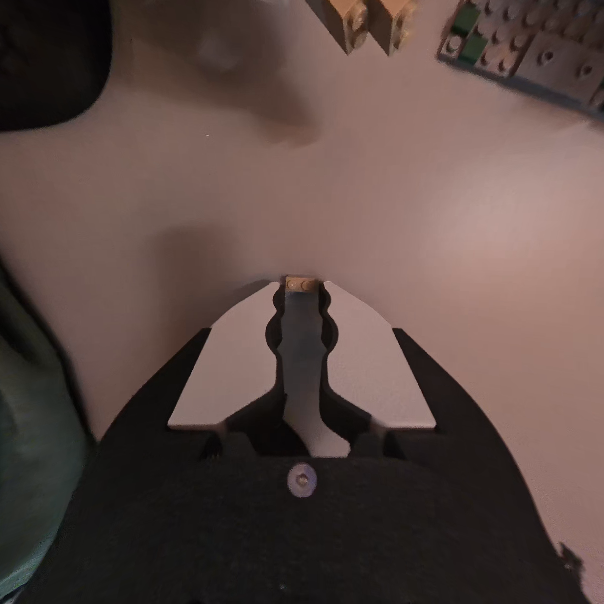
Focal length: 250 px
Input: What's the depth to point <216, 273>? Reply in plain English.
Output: Looking through the camera, point <216, 273> is about 158 mm away.
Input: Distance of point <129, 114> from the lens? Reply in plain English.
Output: Point <129, 114> appears at a camera distance of 143 mm.
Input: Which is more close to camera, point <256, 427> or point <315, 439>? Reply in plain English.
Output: Of point <256, 427> and point <315, 439>, the shallower in depth is point <256, 427>.
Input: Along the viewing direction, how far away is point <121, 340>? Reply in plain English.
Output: The camera sees point <121, 340> at a depth of 182 mm.
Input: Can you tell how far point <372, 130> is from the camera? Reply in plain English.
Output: In this image, the depth of point <372, 130> is roughly 127 mm.
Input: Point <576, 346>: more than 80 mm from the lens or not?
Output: Yes.
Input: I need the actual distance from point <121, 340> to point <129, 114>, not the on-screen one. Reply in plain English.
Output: Taking depth into account, point <121, 340> and point <129, 114> are 143 mm apart.
